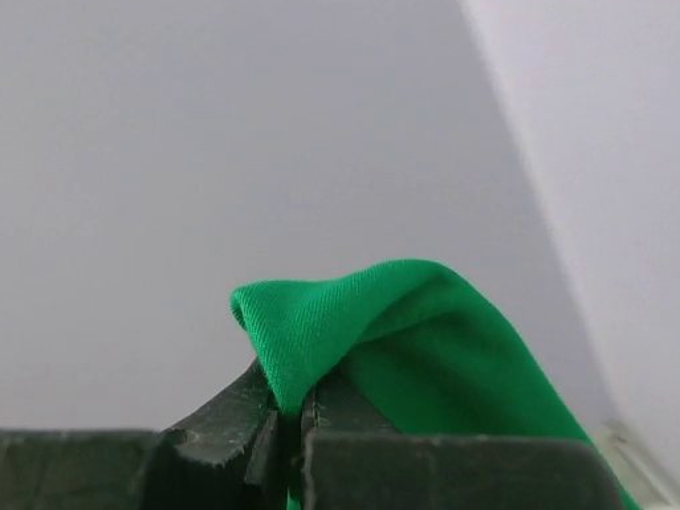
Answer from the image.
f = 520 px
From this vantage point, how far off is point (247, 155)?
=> Approximately 0.61 m.
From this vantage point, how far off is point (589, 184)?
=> Approximately 0.51 m.
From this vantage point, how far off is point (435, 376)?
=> Approximately 0.14 m.
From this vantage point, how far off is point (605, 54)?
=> Approximately 0.39 m.
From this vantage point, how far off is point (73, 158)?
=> Approximately 0.59 m.
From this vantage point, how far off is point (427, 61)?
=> Approximately 0.59 m.
